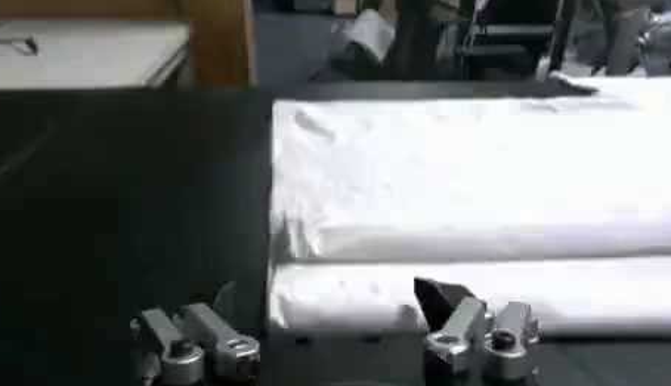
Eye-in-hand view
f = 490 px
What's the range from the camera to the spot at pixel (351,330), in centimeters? 23.3
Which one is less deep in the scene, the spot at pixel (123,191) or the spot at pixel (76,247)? spot at pixel (76,247)
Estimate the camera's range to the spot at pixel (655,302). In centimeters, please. 24.6
